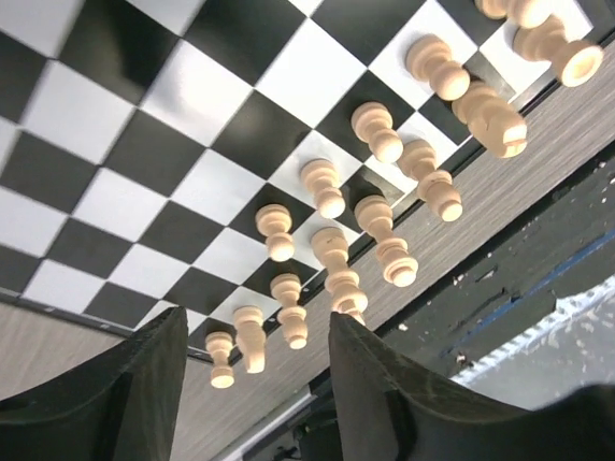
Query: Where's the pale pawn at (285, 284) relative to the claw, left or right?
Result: Right
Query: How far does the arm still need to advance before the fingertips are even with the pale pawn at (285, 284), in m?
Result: 0.071 meters
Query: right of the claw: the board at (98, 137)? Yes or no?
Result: No
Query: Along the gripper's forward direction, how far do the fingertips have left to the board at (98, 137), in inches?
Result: 2.9 inches
